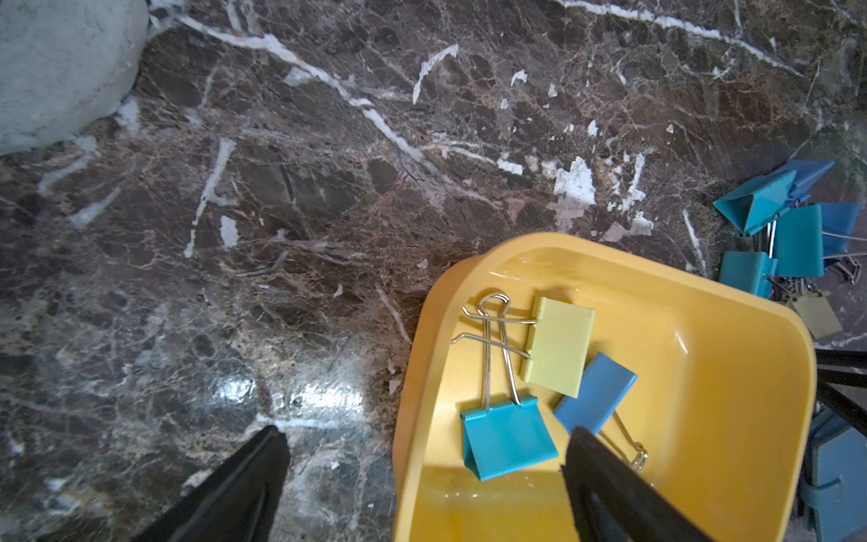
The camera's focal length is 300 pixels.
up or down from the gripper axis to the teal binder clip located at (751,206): up
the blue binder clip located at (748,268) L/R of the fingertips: right
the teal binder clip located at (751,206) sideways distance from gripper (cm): 23.5 right
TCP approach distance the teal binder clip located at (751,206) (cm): 15.2
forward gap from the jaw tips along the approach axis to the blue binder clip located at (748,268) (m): 0.140
